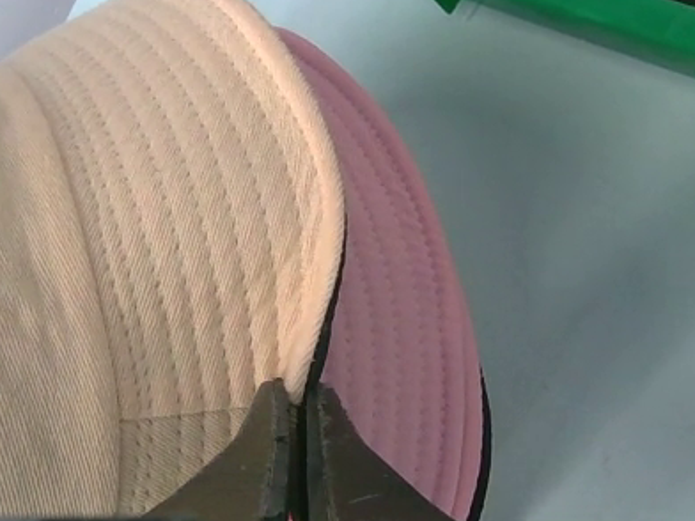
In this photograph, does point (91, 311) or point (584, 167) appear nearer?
point (91, 311)

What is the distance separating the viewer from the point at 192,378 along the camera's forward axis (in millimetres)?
161

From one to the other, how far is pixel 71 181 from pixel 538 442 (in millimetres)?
182

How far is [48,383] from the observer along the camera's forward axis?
0.153 meters

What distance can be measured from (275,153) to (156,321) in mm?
49

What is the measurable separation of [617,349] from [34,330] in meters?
0.190

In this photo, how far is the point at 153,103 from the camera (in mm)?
184

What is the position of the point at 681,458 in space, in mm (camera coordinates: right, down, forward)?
(107, 63, 226)

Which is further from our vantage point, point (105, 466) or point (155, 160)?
point (155, 160)

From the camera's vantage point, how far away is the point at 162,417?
15.9 centimetres

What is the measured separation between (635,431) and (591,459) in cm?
1.8

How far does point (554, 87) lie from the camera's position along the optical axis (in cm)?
29.2

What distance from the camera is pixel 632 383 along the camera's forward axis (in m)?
0.242

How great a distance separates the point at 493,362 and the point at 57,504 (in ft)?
0.582

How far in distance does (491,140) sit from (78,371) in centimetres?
20.6

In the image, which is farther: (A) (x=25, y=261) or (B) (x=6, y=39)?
(B) (x=6, y=39)

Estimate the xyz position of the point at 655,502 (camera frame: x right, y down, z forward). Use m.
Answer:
(0.099, 0.078, 0.227)

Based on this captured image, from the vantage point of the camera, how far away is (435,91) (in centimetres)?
32.9

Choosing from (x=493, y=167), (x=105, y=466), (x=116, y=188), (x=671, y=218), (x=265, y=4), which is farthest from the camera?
(x=265, y=4)

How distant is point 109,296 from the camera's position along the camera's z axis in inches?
6.56

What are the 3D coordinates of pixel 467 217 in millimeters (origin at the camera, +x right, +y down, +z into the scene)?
(49, -19, 301)

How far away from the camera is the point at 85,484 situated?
148mm

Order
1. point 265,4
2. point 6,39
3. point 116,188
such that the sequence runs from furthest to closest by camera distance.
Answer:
point 6,39 → point 265,4 → point 116,188
